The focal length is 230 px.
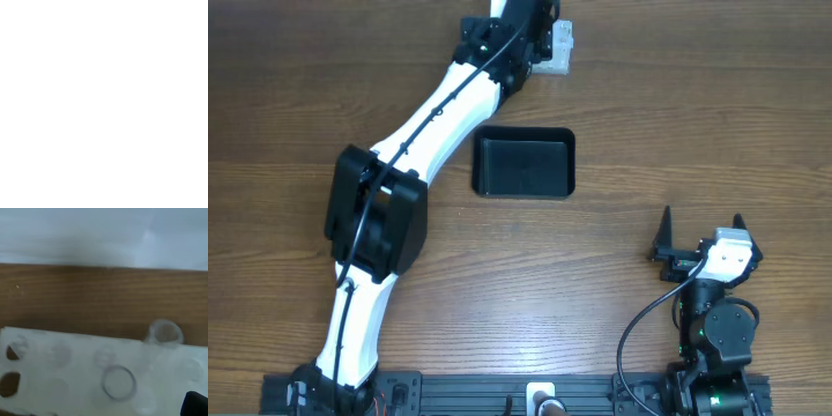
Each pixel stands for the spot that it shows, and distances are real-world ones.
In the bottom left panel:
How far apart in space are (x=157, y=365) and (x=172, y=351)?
0.050 ft

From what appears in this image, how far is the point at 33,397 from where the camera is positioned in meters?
0.142

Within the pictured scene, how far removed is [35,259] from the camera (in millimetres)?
293

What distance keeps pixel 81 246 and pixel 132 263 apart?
0.230 ft

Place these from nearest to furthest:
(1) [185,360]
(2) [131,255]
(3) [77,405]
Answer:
(3) [77,405] < (1) [185,360] < (2) [131,255]

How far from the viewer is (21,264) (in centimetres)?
29.6

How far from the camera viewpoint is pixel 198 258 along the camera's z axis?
11.63 inches

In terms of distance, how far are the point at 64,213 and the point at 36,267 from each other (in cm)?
8.9

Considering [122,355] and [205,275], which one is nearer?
[122,355]

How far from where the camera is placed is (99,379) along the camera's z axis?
0.506ft

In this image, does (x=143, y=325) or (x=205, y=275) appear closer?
(x=143, y=325)

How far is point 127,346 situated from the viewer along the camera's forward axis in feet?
0.545

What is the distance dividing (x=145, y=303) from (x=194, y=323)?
0.060m

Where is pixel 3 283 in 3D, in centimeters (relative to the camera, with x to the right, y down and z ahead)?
(-12.9, -3.8, 28.1)

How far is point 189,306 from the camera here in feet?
0.959

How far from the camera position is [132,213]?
9.31 inches

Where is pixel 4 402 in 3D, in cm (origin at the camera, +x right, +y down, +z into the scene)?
(-6.3, 5.8, 13.7)

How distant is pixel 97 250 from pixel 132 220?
0.055 metres

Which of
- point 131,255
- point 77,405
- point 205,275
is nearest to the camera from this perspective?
point 77,405

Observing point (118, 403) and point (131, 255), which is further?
point (131, 255)

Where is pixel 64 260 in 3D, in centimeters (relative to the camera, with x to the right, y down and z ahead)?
(-5.0, -6.6, 29.3)

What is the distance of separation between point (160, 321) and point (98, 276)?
0.307 ft

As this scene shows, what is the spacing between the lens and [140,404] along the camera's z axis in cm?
15.0
